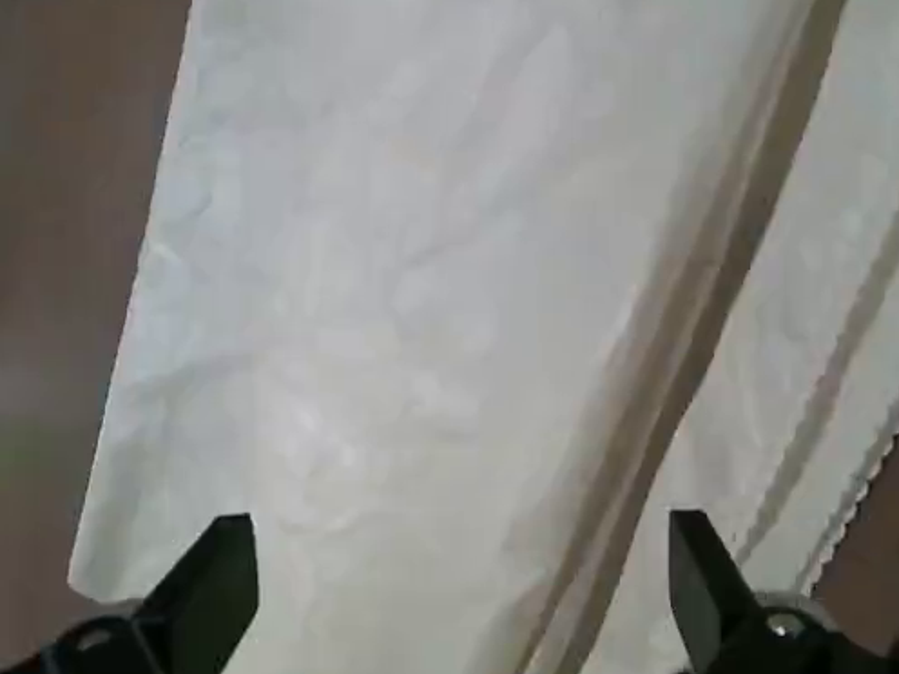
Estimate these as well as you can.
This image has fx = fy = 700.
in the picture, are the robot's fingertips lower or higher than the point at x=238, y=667 higher
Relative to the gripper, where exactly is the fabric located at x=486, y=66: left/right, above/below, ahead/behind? right: 0.001 m, then up: 0.119 m, then forward: 0.128 m
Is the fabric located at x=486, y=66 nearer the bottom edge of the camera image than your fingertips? no
